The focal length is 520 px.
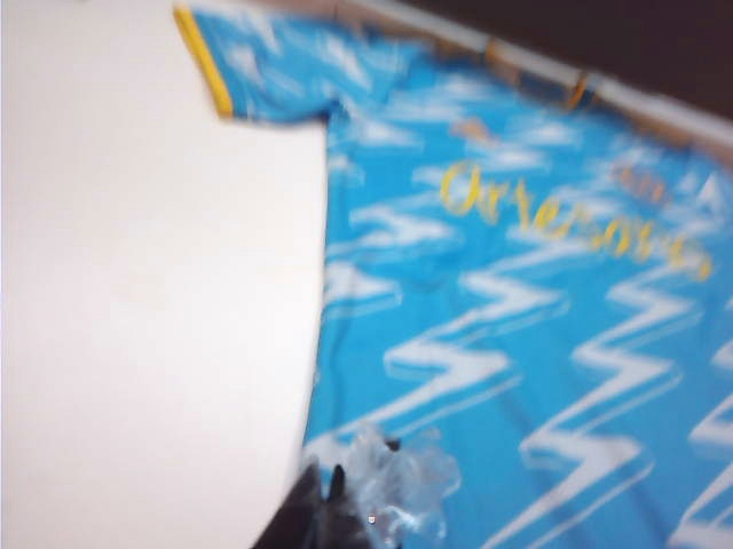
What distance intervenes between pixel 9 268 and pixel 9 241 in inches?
0.71

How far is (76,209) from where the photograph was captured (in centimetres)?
29.7

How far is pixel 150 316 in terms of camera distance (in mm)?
269

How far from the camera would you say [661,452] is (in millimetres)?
326

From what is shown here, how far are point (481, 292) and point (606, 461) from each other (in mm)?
129

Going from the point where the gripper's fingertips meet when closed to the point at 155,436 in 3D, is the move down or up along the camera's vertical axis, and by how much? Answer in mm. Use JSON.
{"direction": "down", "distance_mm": 33}

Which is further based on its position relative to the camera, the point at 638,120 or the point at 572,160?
the point at 638,120

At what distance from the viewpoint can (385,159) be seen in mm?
435

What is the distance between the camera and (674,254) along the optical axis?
0.492 m

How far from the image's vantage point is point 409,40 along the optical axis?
60.9 cm

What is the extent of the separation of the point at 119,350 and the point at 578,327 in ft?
0.978

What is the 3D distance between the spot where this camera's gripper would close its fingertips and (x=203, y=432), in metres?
0.165

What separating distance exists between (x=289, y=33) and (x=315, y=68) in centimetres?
5.9

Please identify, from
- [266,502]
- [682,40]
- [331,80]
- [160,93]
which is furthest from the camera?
[682,40]

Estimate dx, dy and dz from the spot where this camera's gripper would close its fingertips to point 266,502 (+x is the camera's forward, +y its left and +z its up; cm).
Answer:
(13.5, 3.9, -6.2)

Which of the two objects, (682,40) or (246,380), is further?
(682,40)

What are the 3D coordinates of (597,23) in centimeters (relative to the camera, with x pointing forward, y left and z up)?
(64.2, -27.1, 31.1)

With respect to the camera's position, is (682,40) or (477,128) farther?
(682,40)

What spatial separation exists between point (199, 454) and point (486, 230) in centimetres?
27.5

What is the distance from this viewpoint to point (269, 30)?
51.3 centimetres

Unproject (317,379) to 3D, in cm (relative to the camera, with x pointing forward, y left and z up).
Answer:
(27.7, 3.1, -5.5)

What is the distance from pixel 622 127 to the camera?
657 mm

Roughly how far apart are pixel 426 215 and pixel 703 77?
0.529 m

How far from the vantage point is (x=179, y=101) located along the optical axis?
1.290 feet

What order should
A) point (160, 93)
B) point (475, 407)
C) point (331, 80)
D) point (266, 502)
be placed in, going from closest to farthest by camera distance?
point (266, 502), point (475, 407), point (160, 93), point (331, 80)

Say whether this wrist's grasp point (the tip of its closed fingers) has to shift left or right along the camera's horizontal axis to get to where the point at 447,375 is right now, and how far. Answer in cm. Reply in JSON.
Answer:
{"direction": "right", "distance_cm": 5.1}

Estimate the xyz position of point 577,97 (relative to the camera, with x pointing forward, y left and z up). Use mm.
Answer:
(669, -258, 229)
